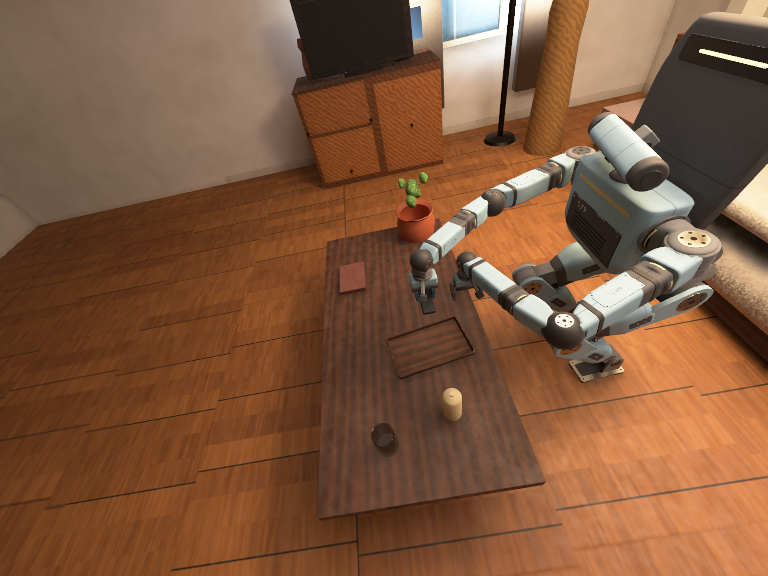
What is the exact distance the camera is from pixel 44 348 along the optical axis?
252.5cm

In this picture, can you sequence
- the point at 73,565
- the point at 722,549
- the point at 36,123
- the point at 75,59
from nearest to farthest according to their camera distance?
1. the point at 722,549
2. the point at 73,565
3. the point at 75,59
4. the point at 36,123

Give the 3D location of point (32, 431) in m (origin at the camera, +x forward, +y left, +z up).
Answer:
(2.007, 2.263, -0.924)

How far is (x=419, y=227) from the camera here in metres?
1.871

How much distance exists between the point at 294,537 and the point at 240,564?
0.246m

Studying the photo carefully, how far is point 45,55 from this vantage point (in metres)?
3.001

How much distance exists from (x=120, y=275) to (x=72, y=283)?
530 millimetres

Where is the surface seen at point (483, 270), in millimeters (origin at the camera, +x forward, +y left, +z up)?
(1037, -331, 58)

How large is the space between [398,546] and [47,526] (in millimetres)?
1819

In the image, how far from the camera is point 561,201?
265.0cm

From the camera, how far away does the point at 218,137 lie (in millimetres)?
3680

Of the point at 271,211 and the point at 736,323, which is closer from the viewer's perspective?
the point at 736,323

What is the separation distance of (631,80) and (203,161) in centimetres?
526.3

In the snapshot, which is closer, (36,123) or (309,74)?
(309,74)

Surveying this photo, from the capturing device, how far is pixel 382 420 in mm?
1253

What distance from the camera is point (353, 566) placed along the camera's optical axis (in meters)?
1.289

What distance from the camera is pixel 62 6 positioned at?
2779 mm

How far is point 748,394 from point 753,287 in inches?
19.78

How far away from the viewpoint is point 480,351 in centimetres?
138.2

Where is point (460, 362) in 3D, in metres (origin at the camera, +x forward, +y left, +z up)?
(1.364, -0.335, -0.326)

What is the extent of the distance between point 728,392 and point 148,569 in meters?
2.804

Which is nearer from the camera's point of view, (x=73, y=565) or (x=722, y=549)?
(x=722, y=549)

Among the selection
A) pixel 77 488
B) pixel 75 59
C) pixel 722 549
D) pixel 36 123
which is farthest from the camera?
pixel 36 123
